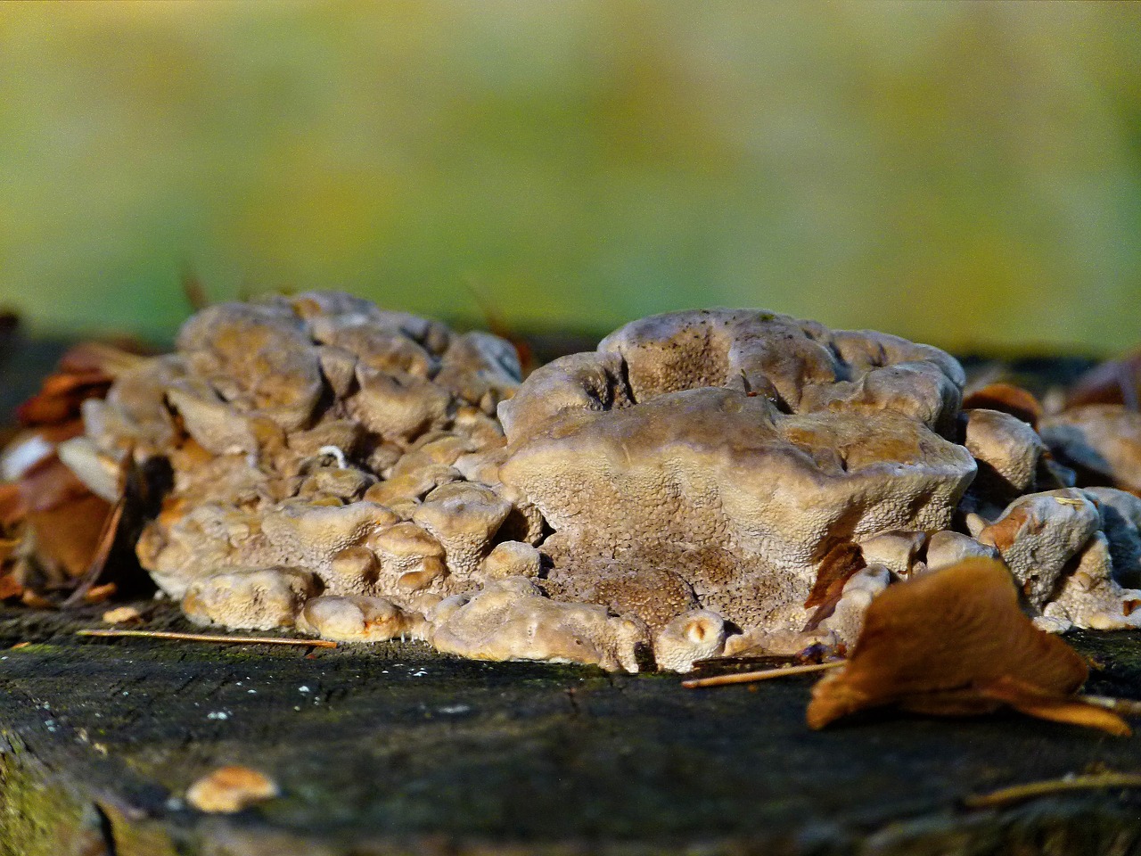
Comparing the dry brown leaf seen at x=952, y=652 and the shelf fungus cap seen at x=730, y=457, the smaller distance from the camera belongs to the dry brown leaf.
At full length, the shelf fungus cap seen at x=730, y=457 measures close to 0.07 metres.
